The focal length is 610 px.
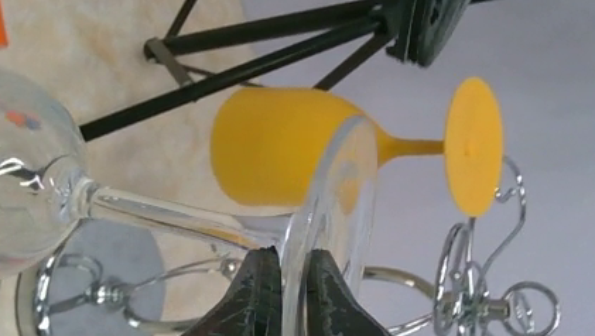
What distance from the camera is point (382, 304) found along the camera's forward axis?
0.827 metres

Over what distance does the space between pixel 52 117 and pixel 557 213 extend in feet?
2.067

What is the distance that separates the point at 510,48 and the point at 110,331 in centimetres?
48.2

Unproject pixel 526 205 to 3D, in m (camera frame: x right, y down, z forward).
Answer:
(0.263, 0.043, 0.695)

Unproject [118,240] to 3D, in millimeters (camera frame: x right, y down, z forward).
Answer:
(-154, 63, 528)

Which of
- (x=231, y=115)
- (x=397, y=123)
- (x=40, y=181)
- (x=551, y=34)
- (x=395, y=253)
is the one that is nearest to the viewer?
(x=40, y=181)

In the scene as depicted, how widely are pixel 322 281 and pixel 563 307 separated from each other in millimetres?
700

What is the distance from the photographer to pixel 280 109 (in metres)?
0.384

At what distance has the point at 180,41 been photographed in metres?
0.553

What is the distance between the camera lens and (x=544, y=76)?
63.9 cm

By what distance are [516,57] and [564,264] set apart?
0.819 feet

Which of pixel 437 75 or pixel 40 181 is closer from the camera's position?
pixel 40 181

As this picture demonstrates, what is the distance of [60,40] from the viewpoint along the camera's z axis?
19.99 inches

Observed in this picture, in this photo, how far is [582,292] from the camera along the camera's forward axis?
705 millimetres

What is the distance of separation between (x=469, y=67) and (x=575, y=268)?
26.6 cm

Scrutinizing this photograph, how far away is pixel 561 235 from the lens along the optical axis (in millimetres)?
690

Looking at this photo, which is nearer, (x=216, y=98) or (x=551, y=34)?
(x=551, y=34)

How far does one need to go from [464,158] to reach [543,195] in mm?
405

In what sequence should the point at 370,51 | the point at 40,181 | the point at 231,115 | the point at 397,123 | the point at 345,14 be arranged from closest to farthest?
1. the point at 40,181
2. the point at 231,115
3. the point at 345,14
4. the point at 370,51
5. the point at 397,123

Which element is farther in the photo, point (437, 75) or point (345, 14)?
point (437, 75)

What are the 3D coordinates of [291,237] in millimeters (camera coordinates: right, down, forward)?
(-1, 16, 141)

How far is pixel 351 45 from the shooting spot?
678 millimetres

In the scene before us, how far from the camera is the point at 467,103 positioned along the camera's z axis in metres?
0.325
